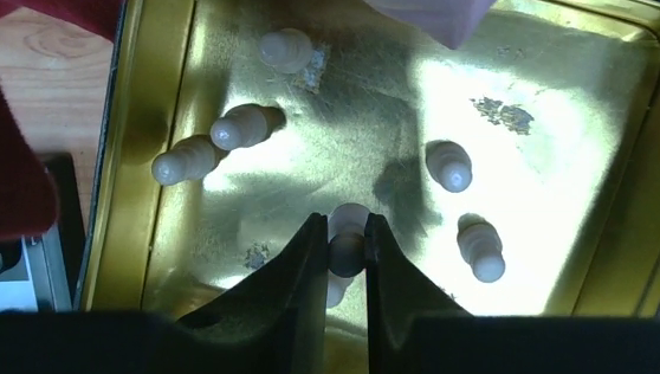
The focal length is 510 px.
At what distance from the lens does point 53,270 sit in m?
0.208

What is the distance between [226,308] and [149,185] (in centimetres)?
12.5

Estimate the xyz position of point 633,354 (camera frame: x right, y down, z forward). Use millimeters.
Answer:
(19, 11, 31)

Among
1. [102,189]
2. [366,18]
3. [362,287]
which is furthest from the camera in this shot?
[362,287]

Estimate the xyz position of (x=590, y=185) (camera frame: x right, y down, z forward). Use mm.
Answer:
(98, -1, 184)

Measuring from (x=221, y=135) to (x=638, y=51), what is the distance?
148mm

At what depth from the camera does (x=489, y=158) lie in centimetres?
18.6

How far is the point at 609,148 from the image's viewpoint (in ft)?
0.589

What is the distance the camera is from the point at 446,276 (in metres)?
0.200

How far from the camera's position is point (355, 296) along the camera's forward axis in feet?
0.683

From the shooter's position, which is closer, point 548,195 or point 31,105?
point 548,195

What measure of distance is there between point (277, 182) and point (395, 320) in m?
0.132

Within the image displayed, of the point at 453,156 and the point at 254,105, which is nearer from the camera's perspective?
the point at 453,156

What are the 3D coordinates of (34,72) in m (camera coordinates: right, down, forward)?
(-0.115, -0.045, 0.205)

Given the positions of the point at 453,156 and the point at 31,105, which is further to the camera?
the point at 31,105

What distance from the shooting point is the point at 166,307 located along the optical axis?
0.722 feet

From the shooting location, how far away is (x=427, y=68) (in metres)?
0.181

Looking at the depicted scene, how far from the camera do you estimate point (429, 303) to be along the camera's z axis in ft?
0.271

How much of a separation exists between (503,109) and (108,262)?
0.147 meters

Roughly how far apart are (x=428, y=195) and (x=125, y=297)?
0.121 metres

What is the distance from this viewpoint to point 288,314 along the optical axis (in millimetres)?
79

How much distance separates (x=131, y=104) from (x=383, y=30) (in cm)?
8.8

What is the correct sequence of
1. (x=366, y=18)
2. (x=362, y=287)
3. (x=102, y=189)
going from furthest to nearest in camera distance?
(x=362, y=287) → (x=366, y=18) → (x=102, y=189)
